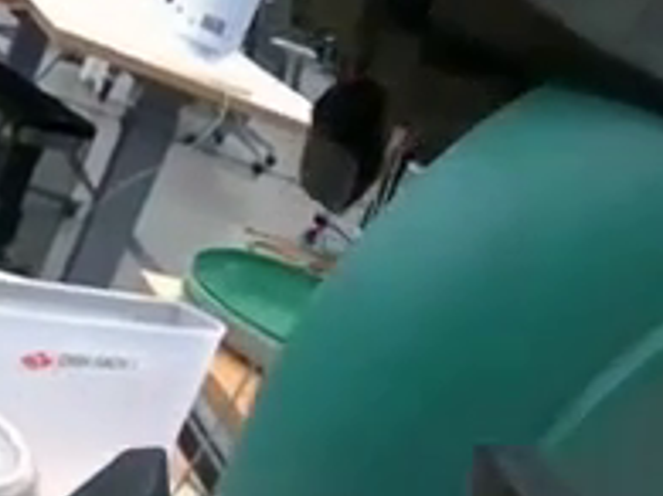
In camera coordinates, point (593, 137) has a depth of 226 mm.
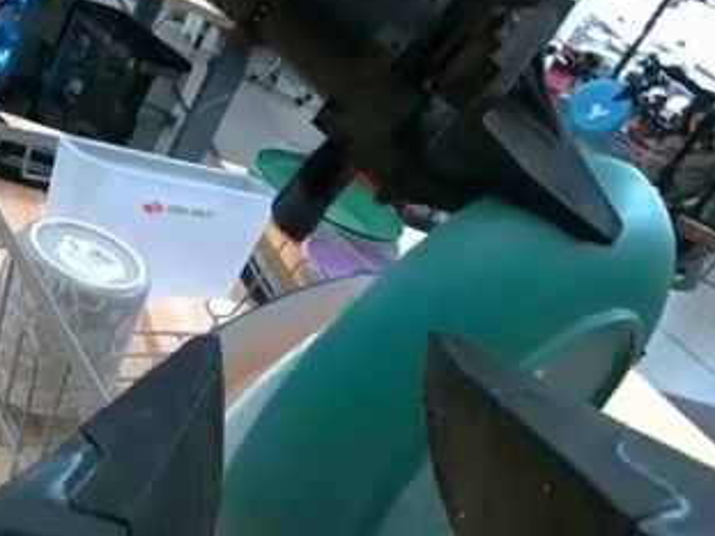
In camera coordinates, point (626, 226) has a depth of 263 mm.
